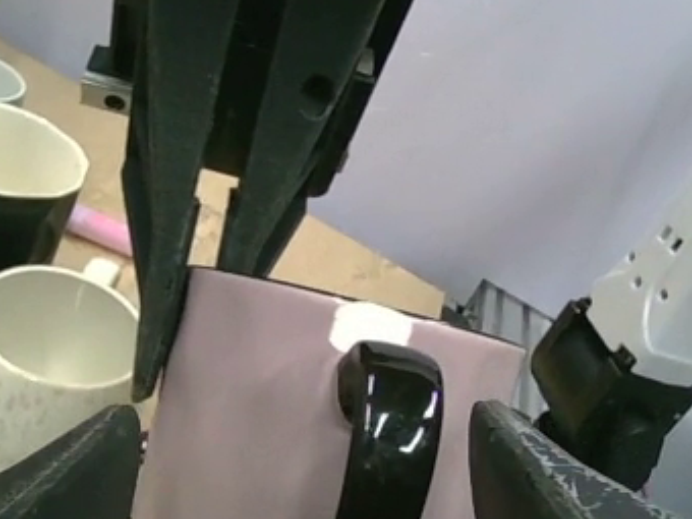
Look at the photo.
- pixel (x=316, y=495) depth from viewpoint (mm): 157
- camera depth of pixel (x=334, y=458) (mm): 157
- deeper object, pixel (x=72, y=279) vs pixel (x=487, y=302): pixel (x=487, y=302)
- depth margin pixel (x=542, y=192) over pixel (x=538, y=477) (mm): 627
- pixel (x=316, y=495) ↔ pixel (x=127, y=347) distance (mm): 231
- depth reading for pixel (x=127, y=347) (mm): 368
